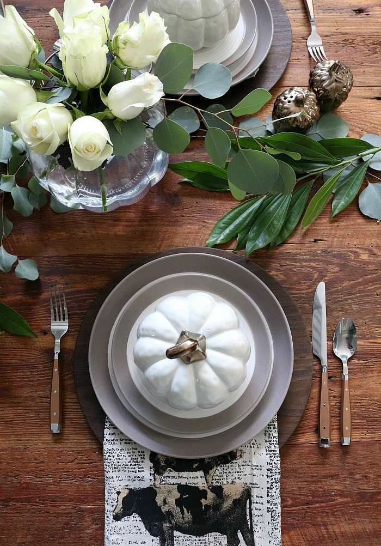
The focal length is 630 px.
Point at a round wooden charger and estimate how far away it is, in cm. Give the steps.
Location: (284, 301)
Edge pixels: (77, 343), (311, 351)
Size in pixels = √((311 − 77)² + (351 − 343)²) = 234 px
Actual size ≈ 32.8 cm
Distance from the camera = focal length × actual size ÷ size in pixels = 630 × 32.8 ÷ 234 = 88.3 cm
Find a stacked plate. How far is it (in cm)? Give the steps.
Location: (155, 411)
Edge pixels: (93, 386), (288, 327)
Size in pixels = √((288 − 93)² + (386 − 327)²) = 204 px
Actual size ≈ 27.9 cm
Distance from the camera = focal length × actual size ÷ size in pixels = 630 × 27.9 ÷ 204 = 86.2 cm
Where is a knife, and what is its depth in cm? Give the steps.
Location: (322, 356)
Edge pixels: (319, 284), (325, 446)
Size in pixels = √((325 − 319)² + (446 − 284)²) = 162 px
Actual size ≈ 22.9 cm
Distance from the camera = focal length × actual size ÷ size in pixels = 630 × 22.9 ÷ 162 = 89.1 cm
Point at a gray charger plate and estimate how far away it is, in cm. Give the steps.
Location: (245, 424)
Edge pixels: (101, 406), (283, 311)
Size in pixels = √((283 − 101)² + (406 − 311)²) = 205 px
Actual size ≈ 28.2 cm
Distance from the camera = focal length × actual size ÷ size in pixels = 630 × 28.2 ÷ 205 = 86.7 cm
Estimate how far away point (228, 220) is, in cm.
94.0
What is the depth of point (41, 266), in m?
0.946
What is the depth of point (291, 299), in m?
0.914
